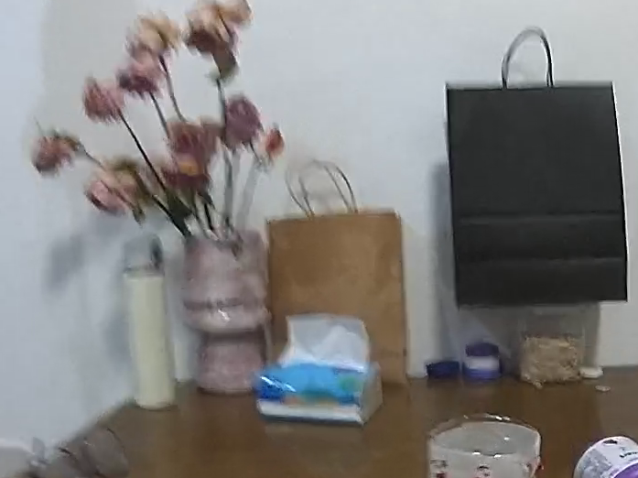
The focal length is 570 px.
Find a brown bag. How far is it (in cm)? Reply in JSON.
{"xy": [338, 268], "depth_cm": 85.2}
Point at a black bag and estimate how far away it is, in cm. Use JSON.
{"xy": [536, 195], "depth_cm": 76.9}
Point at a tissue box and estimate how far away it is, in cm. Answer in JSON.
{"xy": [321, 387], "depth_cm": 66.9}
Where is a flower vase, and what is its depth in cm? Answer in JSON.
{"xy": [223, 314], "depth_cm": 79.5}
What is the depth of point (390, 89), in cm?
86.7
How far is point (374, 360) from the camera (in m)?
0.853
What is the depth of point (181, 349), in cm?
88.3
